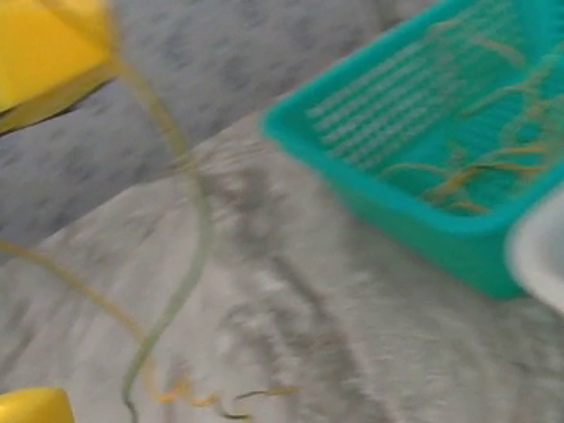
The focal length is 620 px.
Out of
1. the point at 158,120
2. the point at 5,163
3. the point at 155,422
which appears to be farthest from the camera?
the point at 158,120

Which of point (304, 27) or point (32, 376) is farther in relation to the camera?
point (304, 27)

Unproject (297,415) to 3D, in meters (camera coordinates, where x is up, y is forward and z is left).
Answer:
(-0.130, 0.402, -0.011)

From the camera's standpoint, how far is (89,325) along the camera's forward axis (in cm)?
56.4

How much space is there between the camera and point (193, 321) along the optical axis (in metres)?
0.514

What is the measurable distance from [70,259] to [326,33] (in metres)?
0.463

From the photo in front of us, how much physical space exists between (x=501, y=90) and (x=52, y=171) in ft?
1.729

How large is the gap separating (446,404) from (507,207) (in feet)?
0.419

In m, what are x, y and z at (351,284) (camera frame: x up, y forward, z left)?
(-0.056, 0.474, -0.054)

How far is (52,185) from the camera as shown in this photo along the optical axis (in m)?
0.773

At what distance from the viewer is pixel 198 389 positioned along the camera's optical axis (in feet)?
1.487

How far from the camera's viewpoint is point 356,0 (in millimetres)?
873

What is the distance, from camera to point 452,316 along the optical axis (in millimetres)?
412

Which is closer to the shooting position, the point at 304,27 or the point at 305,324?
the point at 305,324

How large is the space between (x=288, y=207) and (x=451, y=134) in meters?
0.168

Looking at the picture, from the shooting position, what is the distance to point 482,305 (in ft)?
1.340

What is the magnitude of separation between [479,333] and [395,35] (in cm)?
28.2

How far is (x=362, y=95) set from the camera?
1.774ft

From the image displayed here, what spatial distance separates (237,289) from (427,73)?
0.862 feet

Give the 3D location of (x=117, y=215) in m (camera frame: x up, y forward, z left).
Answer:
(-0.003, 0.704, 0.181)

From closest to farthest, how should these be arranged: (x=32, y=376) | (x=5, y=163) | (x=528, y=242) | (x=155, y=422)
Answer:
(x=528, y=242) → (x=155, y=422) → (x=32, y=376) → (x=5, y=163)

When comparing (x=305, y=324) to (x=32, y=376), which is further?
(x=32, y=376)

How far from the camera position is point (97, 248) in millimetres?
666
